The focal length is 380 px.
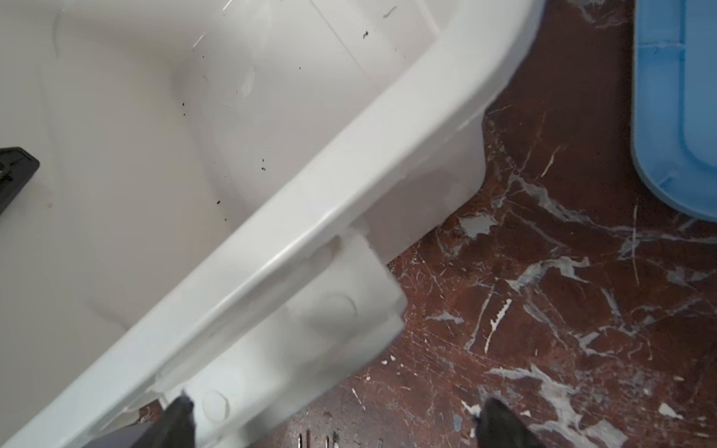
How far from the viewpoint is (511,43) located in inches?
3.15

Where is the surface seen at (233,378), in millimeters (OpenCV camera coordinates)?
(-36, 41, 109)

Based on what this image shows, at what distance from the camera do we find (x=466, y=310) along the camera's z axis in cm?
23.8

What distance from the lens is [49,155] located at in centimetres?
21.4

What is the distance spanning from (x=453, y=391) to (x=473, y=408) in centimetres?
1.3

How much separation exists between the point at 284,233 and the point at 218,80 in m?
0.289

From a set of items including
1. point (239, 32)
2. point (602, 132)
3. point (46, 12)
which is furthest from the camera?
point (239, 32)

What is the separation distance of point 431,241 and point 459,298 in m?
0.037

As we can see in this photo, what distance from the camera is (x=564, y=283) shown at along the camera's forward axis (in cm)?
22.2

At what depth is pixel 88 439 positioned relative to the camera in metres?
0.116

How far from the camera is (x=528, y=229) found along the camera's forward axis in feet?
0.768

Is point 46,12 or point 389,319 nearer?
point 389,319

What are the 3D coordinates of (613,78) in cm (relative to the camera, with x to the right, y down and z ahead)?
(14.9, -8.1, 23.1)

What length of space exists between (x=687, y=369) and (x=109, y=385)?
0.246 meters

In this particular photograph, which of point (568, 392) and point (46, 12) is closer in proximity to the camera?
point (568, 392)

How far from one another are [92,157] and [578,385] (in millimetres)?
311

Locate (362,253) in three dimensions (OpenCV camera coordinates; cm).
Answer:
(0.1, 0.7, 10.5)

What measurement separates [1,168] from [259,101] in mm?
182

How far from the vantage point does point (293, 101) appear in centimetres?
30.3

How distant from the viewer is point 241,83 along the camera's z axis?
32.2 centimetres

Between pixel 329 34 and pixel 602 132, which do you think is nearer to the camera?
pixel 602 132

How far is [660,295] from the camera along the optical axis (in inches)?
8.15

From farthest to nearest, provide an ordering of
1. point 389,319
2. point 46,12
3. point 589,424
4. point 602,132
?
point 46,12 → point 602,132 → point 589,424 → point 389,319
